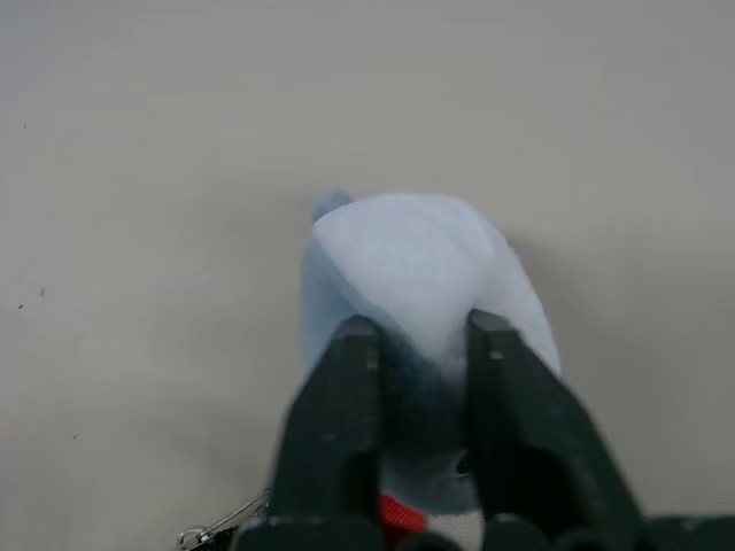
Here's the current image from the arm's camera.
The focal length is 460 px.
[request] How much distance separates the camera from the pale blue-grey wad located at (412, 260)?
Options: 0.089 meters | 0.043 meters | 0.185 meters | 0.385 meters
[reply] 0.089 meters
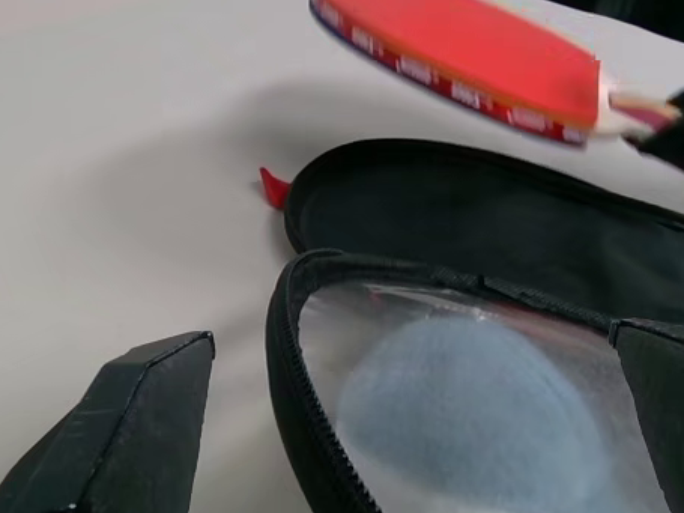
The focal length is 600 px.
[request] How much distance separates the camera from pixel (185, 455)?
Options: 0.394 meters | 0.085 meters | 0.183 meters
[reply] 0.085 meters
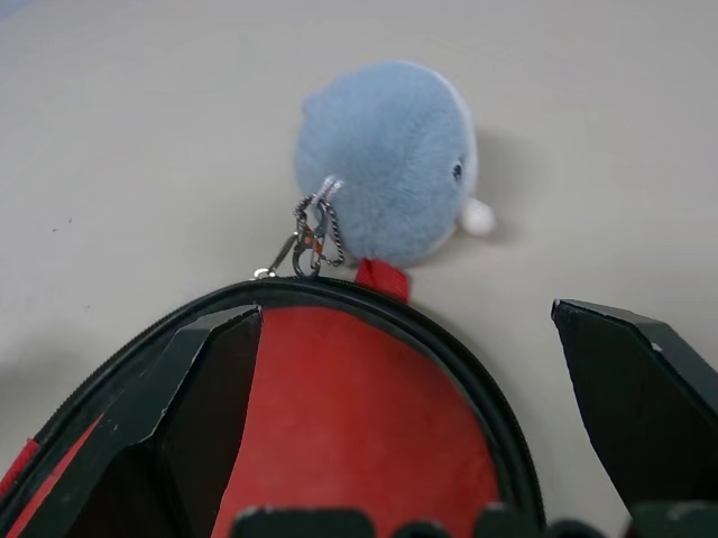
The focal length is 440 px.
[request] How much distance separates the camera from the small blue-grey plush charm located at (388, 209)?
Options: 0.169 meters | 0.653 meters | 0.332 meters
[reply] 0.169 meters
